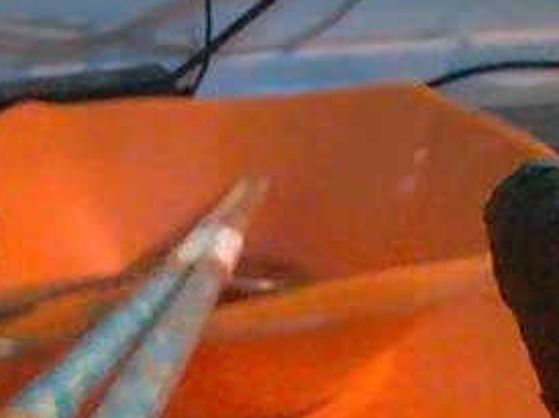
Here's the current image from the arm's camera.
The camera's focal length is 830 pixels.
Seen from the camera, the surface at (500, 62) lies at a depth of 56.4 cm.
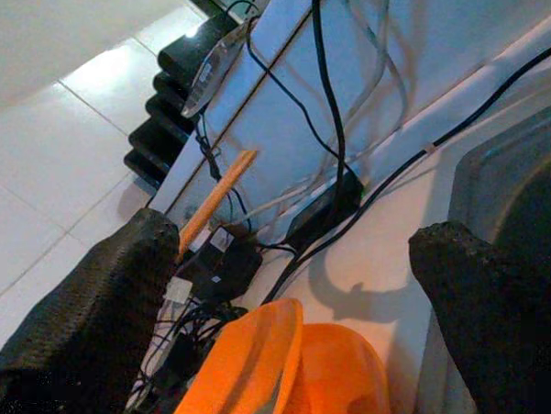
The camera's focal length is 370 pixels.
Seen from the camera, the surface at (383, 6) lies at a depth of 31.0 cm.
